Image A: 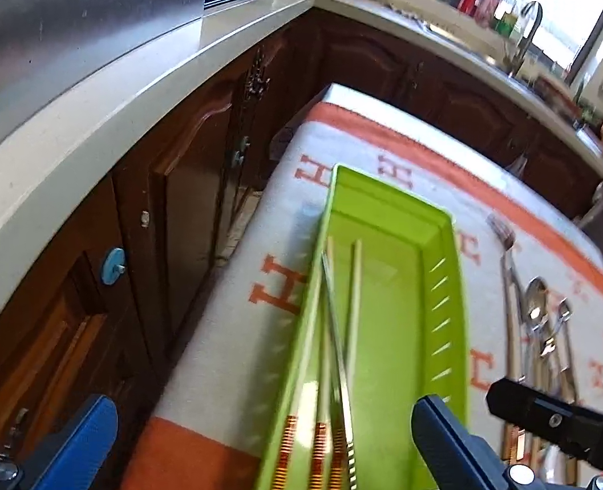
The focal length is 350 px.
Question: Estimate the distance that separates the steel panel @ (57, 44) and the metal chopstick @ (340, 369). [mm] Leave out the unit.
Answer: 287

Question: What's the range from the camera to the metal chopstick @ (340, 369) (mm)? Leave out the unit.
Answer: 219

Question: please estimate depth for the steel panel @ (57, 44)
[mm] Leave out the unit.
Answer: 158

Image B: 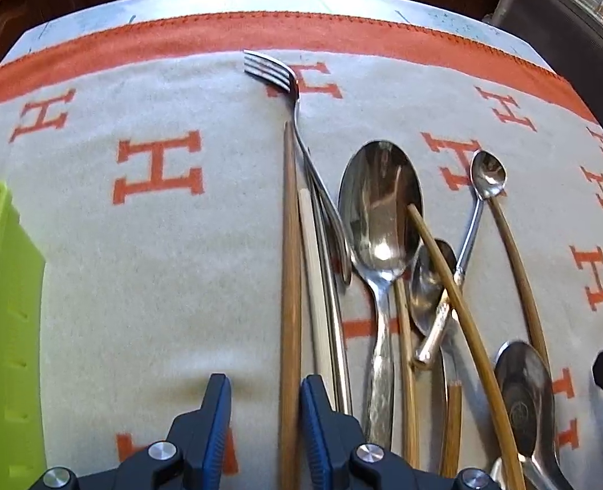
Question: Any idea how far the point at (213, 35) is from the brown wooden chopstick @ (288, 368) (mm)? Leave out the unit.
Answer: 250

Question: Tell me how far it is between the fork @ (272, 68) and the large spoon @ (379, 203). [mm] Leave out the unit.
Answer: 128

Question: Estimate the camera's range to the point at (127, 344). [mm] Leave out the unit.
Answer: 123

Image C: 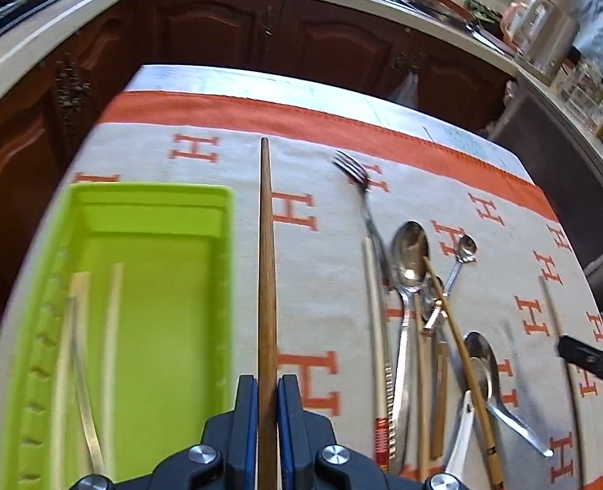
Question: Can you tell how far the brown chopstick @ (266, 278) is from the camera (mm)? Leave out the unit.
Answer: 144

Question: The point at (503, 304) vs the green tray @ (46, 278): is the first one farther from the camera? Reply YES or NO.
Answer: YES

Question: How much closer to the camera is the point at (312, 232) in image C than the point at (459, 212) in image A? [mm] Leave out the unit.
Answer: 108

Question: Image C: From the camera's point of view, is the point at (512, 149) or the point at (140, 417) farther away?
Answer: point at (512, 149)

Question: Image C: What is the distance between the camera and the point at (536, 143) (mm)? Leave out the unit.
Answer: 827

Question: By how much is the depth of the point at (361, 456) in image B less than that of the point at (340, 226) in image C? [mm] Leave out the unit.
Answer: 236

